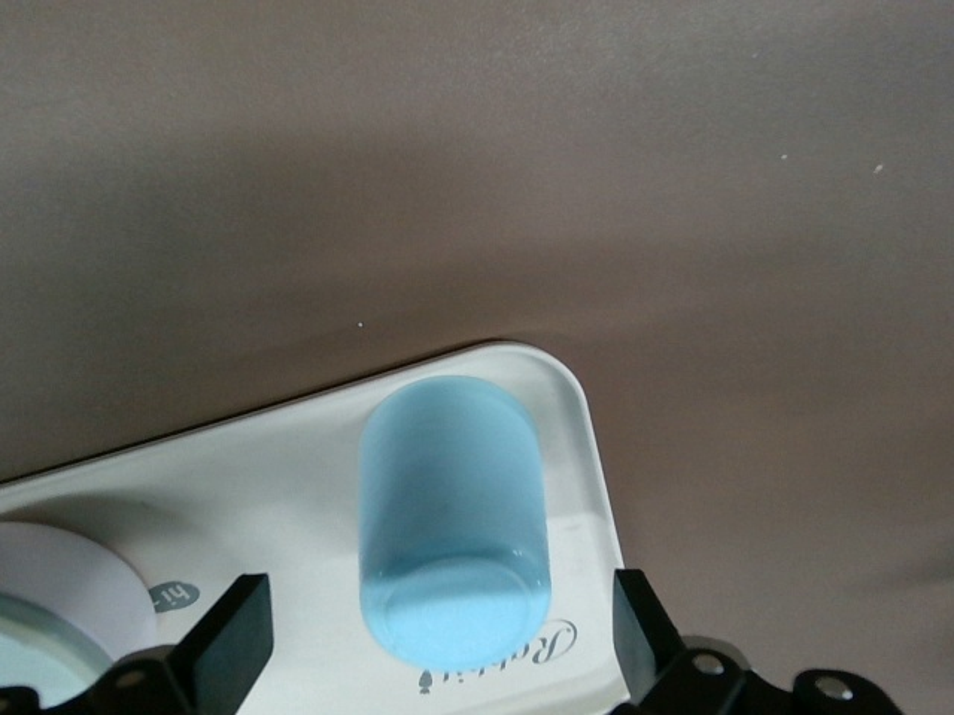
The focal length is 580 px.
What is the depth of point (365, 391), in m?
0.23
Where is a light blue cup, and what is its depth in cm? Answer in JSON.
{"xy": [455, 562], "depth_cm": 15.9}
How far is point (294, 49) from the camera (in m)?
0.18
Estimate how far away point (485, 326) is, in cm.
22.5
